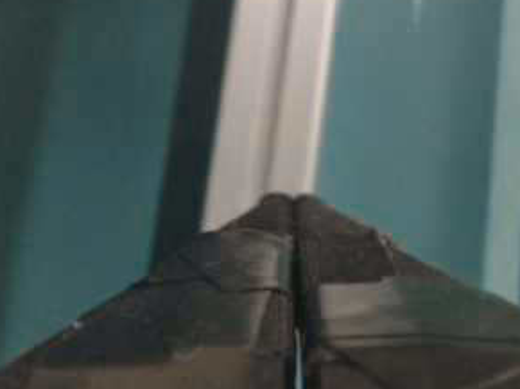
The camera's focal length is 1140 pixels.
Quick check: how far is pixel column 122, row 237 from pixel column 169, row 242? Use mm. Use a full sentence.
Taking depth into account, pixel column 122, row 237 and pixel column 169, row 242 are 15 millimetres apart.
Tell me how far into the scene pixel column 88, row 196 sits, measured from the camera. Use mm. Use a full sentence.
The image puts pixel column 88, row 196 at a depth of 372 millimetres.
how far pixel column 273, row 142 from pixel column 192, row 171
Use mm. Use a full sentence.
Taking depth into account, pixel column 273, row 142 and pixel column 192, row 171 are 43 millimetres apart.
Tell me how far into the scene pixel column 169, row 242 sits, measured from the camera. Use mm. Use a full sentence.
Relative to the camera, pixel column 169, row 242 sits at a depth of 368 millimetres.
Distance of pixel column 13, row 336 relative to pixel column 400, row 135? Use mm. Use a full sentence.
A straight line from pixel column 400, row 135 to pixel column 13, row 336 would be 139 millimetres long.
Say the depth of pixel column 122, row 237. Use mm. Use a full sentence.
The camera depth at pixel column 122, row 237 is 368 millimetres.
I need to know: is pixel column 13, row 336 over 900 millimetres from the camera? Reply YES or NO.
NO
